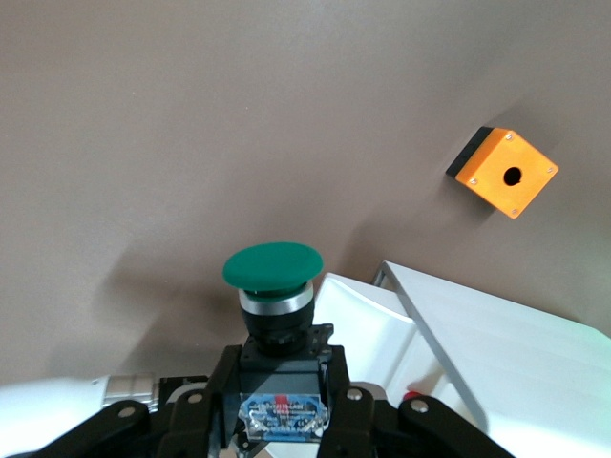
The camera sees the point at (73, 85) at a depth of 0.415 m.
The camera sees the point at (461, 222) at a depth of 0.491 m.
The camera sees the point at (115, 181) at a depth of 0.455 m.
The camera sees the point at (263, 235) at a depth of 0.487 m.
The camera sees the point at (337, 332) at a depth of 0.451 m.
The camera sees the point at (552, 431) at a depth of 0.249 m.
